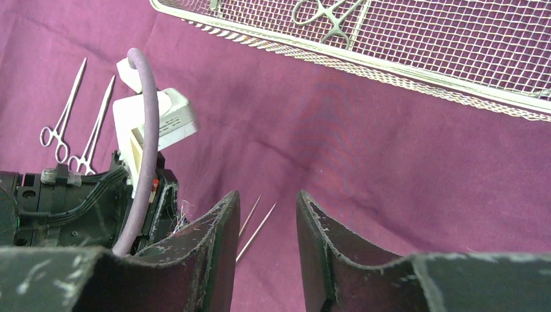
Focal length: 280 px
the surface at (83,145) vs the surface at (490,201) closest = The surface at (490,201)
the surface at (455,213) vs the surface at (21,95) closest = The surface at (455,213)
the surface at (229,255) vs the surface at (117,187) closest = The surface at (229,255)
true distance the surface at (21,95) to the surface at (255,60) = 44 cm
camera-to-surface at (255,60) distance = 28 cm
